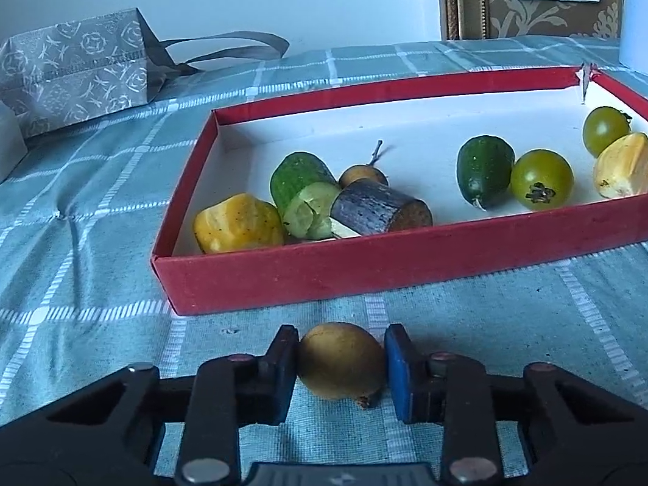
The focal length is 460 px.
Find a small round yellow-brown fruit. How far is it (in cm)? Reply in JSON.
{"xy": [340, 361], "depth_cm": 13.2}
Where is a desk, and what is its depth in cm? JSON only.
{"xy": [559, 340], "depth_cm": 16.5}
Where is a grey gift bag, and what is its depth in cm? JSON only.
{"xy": [54, 69], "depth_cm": 44.3}
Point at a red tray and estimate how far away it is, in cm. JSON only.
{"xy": [322, 270], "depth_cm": 18.5}
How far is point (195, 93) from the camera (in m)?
0.499
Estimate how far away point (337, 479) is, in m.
0.059
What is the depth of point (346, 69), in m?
0.514
